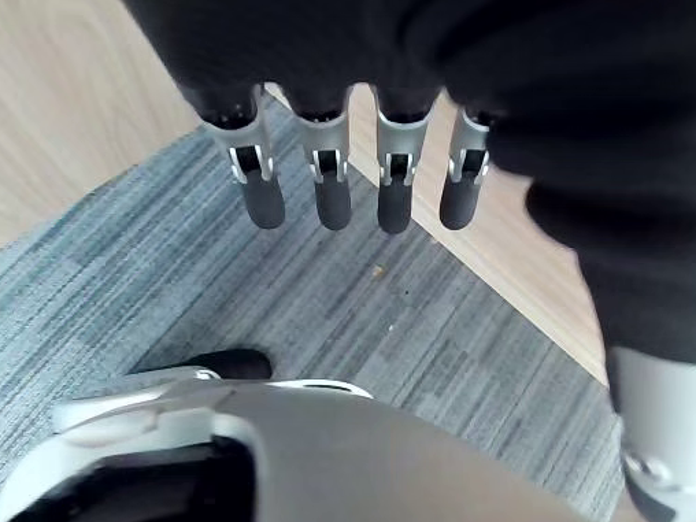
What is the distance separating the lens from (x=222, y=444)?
0.304ft

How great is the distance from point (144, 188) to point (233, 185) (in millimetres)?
112

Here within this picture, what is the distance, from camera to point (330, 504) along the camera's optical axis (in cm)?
7.1

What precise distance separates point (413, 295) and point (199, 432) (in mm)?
551

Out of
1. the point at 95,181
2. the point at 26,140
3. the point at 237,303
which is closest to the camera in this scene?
the point at 26,140

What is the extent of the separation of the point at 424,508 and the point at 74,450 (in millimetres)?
82

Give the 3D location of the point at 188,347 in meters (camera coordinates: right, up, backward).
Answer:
(-0.208, -0.114, -0.555)

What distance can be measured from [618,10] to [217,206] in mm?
602

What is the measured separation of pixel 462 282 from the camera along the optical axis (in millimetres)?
652

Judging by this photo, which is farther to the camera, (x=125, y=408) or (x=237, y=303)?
(x=237, y=303)

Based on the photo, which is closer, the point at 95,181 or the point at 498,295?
the point at 95,181

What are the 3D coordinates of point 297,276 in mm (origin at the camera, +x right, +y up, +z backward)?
(-70, -22, -602)

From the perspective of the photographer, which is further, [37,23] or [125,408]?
[37,23]

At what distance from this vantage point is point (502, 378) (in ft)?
2.073

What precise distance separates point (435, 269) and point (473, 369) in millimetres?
169

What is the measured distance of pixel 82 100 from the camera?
400 mm

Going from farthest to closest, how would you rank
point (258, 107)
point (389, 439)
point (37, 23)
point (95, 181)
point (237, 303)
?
1. point (237, 303)
2. point (95, 181)
3. point (37, 23)
4. point (258, 107)
5. point (389, 439)

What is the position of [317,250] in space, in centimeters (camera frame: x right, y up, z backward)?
(-4.3, 1.5, -61.5)

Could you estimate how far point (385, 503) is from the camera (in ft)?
0.231

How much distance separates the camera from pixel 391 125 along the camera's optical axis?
0.123m

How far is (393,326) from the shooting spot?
61.4 centimetres

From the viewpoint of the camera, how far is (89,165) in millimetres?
480
